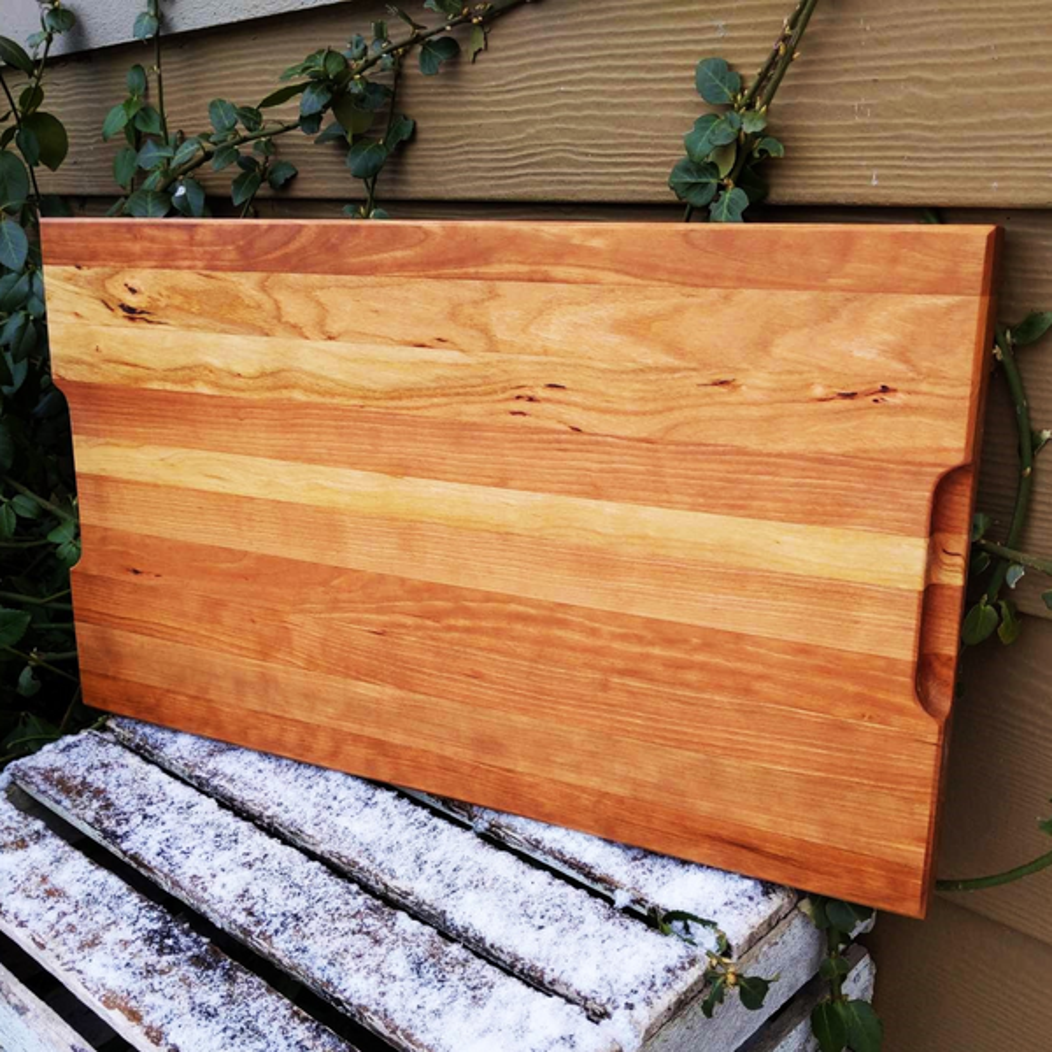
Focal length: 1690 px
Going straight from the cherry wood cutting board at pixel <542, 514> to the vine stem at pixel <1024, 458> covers 25.0 cm.
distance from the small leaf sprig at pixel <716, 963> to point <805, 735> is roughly 12.0 cm
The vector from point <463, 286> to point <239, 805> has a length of 32.1 cm.
